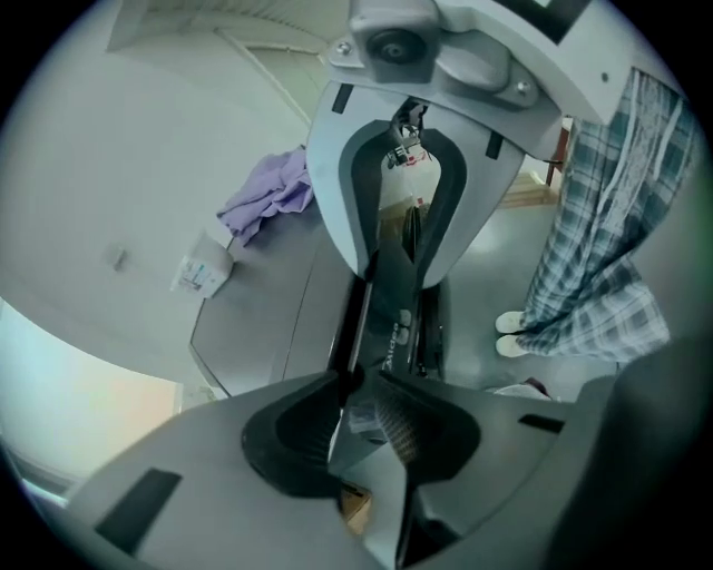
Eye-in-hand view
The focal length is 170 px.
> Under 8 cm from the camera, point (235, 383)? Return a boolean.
false
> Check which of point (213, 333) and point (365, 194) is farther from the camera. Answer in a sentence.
Checking point (213, 333) against point (365, 194), the farther from the camera turns out to be point (213, 333).
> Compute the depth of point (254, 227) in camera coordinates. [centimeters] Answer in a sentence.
The distance between the lens and point (254, 227) is 30 cm.
